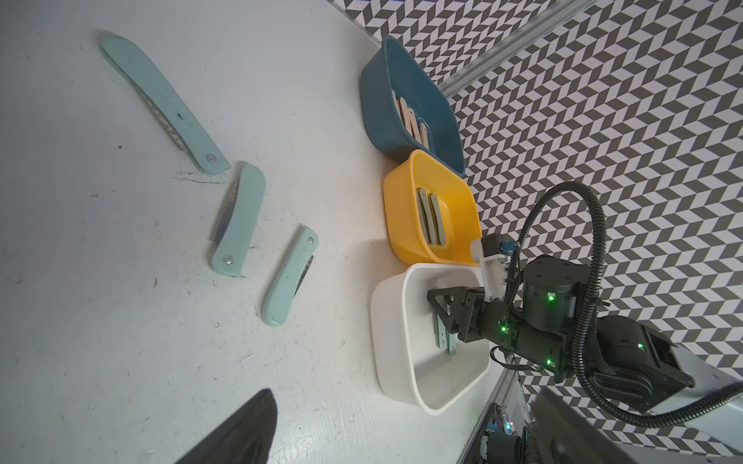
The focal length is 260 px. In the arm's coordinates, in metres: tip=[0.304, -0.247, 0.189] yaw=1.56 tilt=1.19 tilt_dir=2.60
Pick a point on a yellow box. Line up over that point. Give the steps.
Yellow box: at (422, 173)
Spot straight below the gripper: (210, 391)
Gap right in the image: about 0.230 m
Gap up in the image: about 0.327 m
Image right, in the arm's axes = (cos(yaw), sin(yaw)) = (cos(1.56), sin(1.56)) = (0.011, 1.000)
Image up, in the arm's axes = (-sin(yaw), cos(yaw)) = (-1.000, 0.011)
Move = gap right * image right + gap up * image up = 0.230 * (0.011, 1.000) + 0.327 * (-1.000, 0.011) = (-0.324, 0.234) m
Target = tip + move = (0.304, -0.247) + (-0.324, 0.234) = (-0.020, -0.013) m
Length of the move = sqrt((-0.324)^2 + 0.234^2) = 0.400 m
Lined up to begin with (within 0.02 m)? 0.400 >= 0.02, so no
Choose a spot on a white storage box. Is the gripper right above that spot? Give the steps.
White storage box: at (427, 377)
Spot straight below the gripper: (210, 391)
Gap right in the image: about 0.291 m
Gap up in the image: about 0.016 m
Image right, in the arm's axes = (cos(yaw), sin(yaw)) = (cos(1.56), sin(1.56)) = (0.011, 1.000)
Image up, in the arm's axes = (-sin(yaw), cos(yaw)) = (-1.000, 0.011)
Move = gap right * image right + gap up * image up = 0.291 * (0.011, 1.000) + 0.016 * (-1.000, 0.011) = (-0.013, 0.291) m
Target = tip + move = (0.304, -0.247) + (-0.013, 0.291) = (0.291, 0.044) m
Length of the move = sqrt((-0.013)^2 + 0.291^2) = 0.291 m
Lined up (within 0.02 m)? 0.291 >= 0.02, so no
